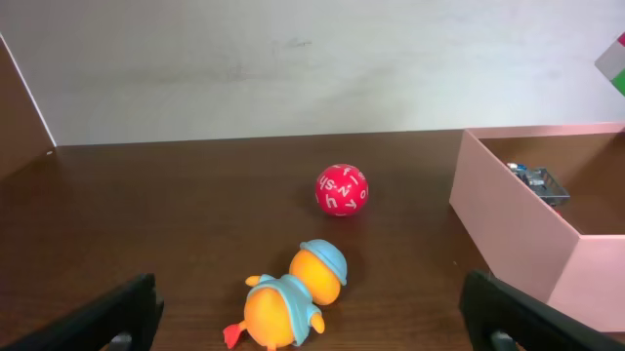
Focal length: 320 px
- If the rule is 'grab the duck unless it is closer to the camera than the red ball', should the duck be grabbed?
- no
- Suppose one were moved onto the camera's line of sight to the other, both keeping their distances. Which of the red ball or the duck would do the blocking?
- the duck
